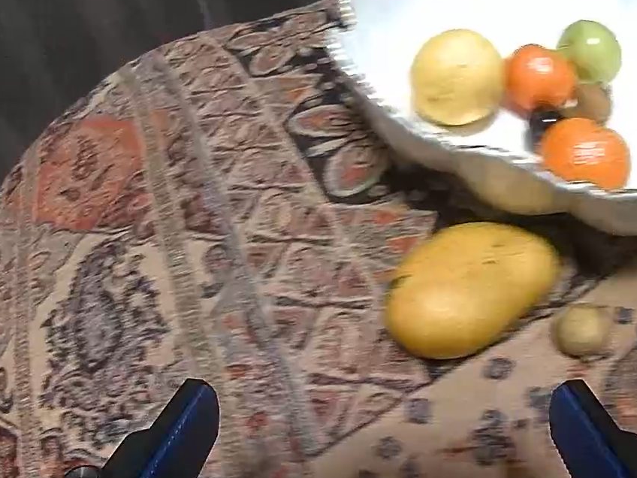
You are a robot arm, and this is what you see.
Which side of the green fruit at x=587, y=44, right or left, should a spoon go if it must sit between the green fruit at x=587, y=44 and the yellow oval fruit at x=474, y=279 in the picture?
left
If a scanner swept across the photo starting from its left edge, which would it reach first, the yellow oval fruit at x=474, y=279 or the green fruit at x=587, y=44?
the yellow oval fruit
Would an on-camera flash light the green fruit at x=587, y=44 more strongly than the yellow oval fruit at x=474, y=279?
no
